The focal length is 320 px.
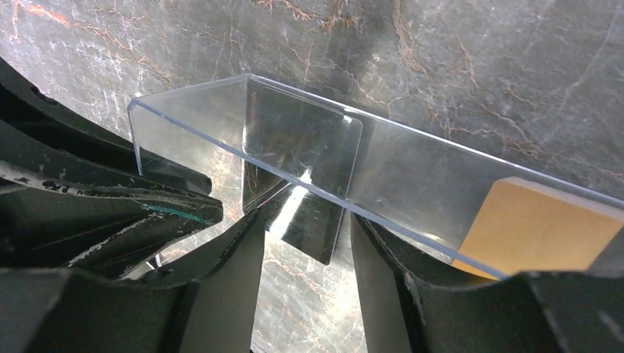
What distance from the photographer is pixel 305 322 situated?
0.226 meters

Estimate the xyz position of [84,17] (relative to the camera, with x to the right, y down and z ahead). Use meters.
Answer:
(-0.155, -0.110, 0.216)

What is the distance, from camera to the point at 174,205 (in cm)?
13.6

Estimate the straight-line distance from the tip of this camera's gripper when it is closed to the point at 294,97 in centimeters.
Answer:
5.5

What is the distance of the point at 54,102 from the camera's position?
0.381 feet

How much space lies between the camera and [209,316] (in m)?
0.068

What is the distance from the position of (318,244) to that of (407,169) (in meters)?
0.073

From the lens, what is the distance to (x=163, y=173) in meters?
0.143

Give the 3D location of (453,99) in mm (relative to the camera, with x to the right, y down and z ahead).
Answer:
(51, -28, 114)

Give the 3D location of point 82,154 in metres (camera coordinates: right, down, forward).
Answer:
(-0.087, -0.009, 0.120)

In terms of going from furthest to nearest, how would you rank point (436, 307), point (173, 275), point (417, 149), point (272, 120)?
1. point (272, 120)
2. point (417, 149)
3. point (173, 275)
4. point (436, 307)

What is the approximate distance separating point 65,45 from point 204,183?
0.192 metres

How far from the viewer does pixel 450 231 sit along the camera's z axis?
5.34 inches

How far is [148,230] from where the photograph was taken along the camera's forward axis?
0.445 ft

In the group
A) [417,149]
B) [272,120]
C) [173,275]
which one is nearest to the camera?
[173,275]

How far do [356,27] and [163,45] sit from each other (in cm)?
12.3

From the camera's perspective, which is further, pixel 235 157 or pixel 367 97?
pixel 235 157

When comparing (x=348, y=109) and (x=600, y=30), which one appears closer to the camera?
(x=600, y=30)

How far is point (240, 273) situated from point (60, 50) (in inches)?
10.69

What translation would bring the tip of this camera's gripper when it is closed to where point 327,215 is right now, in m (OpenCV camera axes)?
(0.010, 0.003, 0.018)

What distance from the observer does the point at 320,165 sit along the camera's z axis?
15.6 centimetres

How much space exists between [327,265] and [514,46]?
13.9cm

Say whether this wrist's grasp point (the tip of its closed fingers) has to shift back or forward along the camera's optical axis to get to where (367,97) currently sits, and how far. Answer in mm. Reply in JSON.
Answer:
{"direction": "back", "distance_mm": 19}

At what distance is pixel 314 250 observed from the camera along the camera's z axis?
186 mm

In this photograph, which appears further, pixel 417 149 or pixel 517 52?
pixel 417 149

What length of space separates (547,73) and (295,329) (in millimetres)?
220

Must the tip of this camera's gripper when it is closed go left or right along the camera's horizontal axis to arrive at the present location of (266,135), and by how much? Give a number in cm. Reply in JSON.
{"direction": "left", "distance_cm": 2.2}
